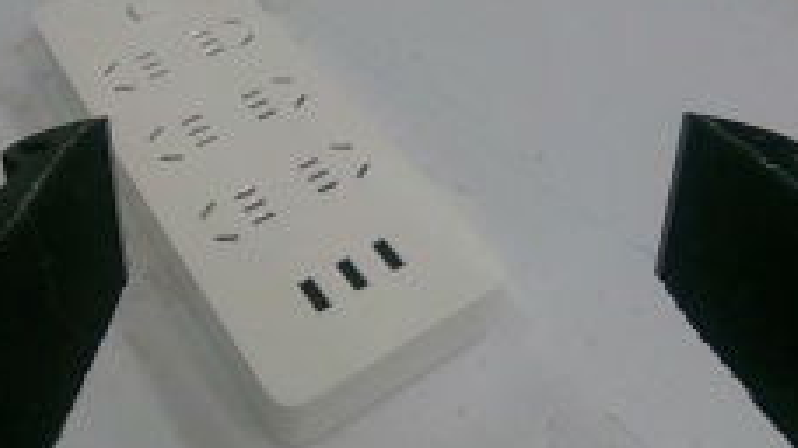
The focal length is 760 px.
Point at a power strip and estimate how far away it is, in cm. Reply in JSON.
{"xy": [341, 274], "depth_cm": 23.4}
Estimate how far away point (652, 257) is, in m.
0.276
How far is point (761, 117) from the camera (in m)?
0.320
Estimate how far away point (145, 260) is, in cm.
27.2
